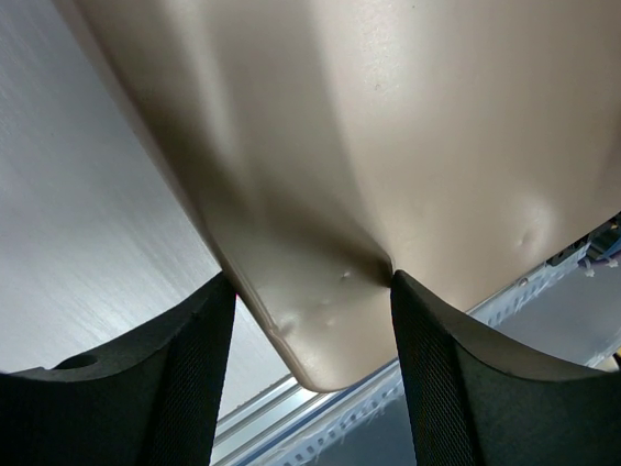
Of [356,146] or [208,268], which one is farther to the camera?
[208,268]

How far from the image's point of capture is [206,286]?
0.417 feet

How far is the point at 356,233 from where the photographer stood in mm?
132

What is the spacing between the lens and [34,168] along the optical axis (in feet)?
0.459

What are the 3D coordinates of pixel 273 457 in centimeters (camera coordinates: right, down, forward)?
(-2.9, 17.4, 33.6)

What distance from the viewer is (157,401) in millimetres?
75

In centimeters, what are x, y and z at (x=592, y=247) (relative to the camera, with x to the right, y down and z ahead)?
(29.2, 1.5, 43.4)

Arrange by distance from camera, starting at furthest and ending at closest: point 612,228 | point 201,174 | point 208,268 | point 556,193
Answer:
point 612,228 → point 208,268 → point 556,193 → point 201,174

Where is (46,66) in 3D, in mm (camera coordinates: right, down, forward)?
(-77, -49, 126)

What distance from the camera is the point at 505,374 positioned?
0.201 ft

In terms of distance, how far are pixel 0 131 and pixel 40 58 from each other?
25 millimetres

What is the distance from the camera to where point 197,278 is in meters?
0.199

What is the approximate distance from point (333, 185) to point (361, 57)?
0.110ft

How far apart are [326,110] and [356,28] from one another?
20 mm

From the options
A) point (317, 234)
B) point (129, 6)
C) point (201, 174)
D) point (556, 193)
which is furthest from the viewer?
point (556, 193)

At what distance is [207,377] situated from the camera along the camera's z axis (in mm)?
108

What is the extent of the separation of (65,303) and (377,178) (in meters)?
0.134

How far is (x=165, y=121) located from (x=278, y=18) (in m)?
0.033

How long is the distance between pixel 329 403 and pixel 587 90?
0.278 m

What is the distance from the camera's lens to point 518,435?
0.058 m

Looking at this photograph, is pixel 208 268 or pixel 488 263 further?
pixel 208 268

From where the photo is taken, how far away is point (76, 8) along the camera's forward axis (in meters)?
0.079

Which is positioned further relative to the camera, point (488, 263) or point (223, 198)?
point (488, 263)
